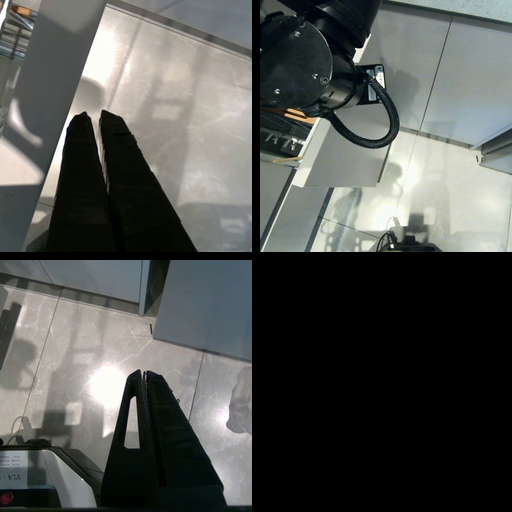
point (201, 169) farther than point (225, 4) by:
0.405 metres
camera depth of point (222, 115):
0.945 metres
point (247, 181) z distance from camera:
1.004 metres
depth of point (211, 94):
0.926 metres
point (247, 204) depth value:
1.023 metres
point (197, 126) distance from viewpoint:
0.941 metres
